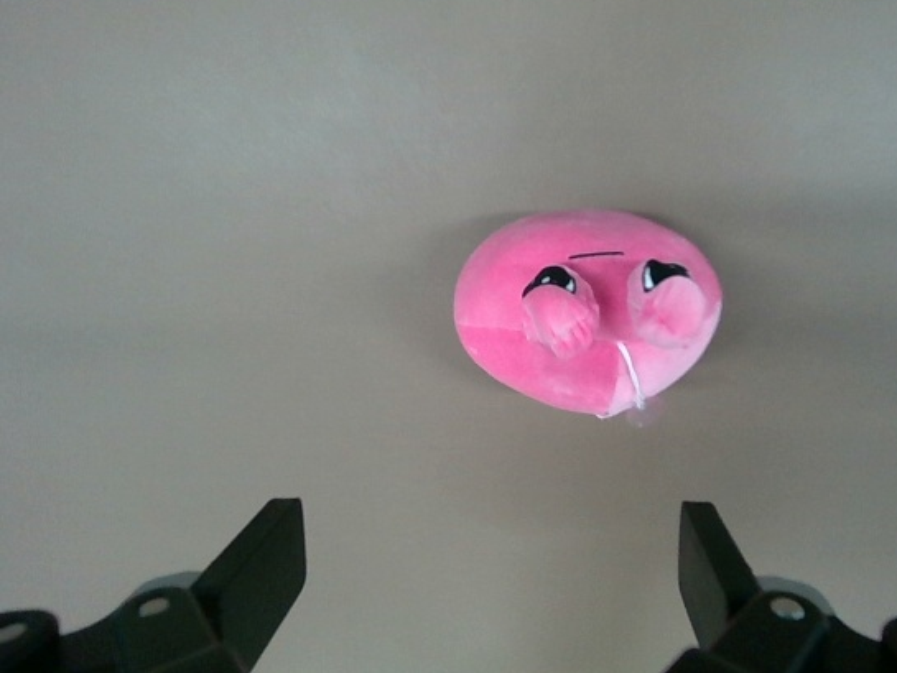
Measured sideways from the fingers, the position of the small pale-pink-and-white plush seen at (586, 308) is 4.0 cm to the right.
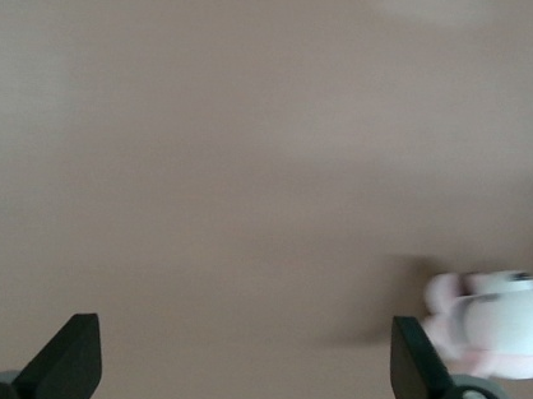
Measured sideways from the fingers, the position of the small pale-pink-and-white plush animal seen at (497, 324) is 23.9 cm to the right.
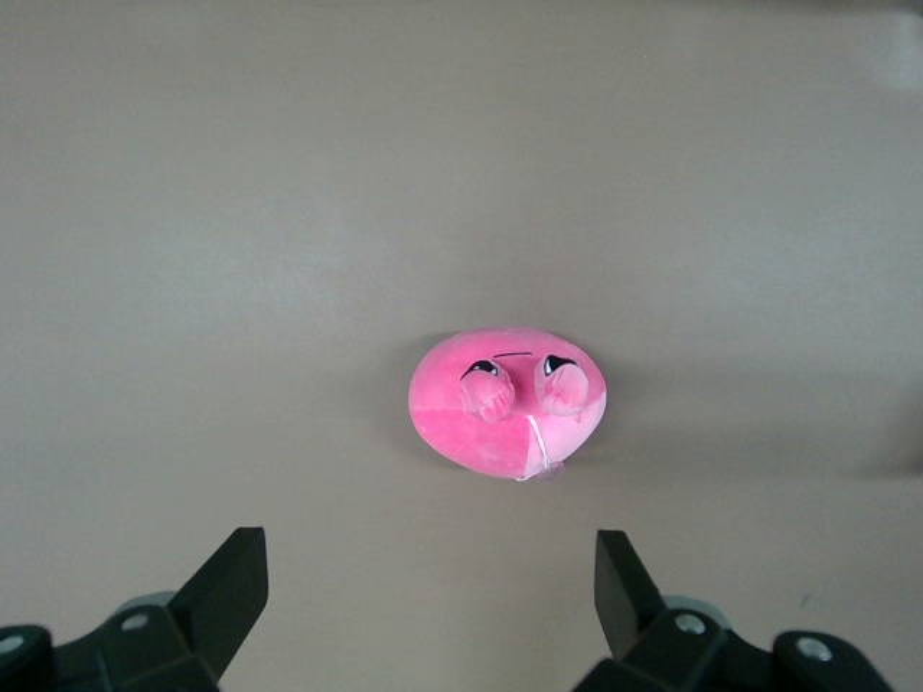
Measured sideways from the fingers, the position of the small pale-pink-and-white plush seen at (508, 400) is 4.3 cm to the right.
